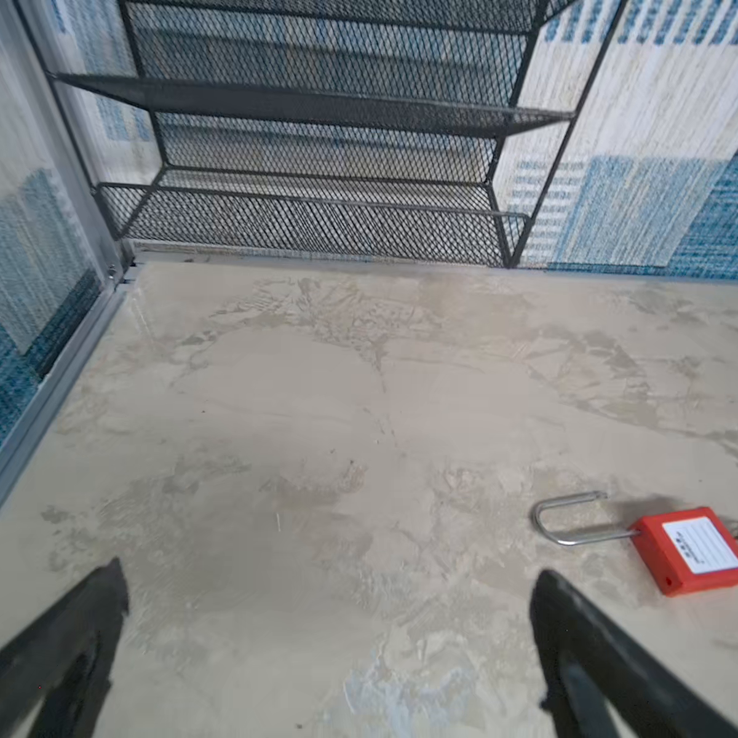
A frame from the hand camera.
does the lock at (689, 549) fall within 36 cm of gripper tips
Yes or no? yes
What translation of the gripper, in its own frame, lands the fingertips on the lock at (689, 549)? right by 21.2 cm, down by 11.3 cm, forward by 10.3 cm
